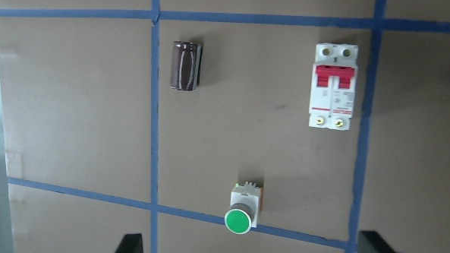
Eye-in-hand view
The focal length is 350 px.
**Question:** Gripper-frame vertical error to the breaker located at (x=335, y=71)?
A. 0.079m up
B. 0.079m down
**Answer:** A

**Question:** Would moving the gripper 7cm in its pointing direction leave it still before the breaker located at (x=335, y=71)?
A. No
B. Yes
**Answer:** B

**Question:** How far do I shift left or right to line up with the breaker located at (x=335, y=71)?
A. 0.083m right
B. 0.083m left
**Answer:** A

